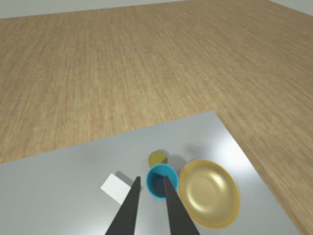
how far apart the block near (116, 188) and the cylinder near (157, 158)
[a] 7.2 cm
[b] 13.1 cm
[b] 13.1 cm

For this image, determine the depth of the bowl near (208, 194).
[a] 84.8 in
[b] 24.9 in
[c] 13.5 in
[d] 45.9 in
[c] 13.5 in

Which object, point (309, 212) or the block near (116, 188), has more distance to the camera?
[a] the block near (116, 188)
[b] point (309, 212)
[b] point (309, 212)

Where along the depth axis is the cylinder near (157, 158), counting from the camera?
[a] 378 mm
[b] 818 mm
[a] 378 mm

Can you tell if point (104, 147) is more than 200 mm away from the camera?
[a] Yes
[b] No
[a] Yes

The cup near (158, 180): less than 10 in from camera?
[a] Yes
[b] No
[b] No

